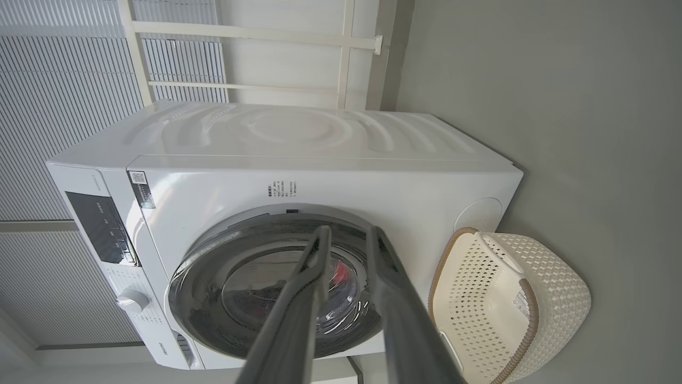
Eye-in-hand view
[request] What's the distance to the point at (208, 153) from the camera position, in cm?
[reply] About 45.0 cm from the camera.
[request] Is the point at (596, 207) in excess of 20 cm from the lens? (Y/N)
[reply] Y
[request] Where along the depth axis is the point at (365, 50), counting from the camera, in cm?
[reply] The point at (365, 50) sits about 128.7 cm away.
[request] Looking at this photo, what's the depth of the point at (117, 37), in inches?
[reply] Looks like 43.1 in.
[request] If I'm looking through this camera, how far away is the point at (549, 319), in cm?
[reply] Close to 36.5 cm.
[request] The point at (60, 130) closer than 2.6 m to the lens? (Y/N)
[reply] Y
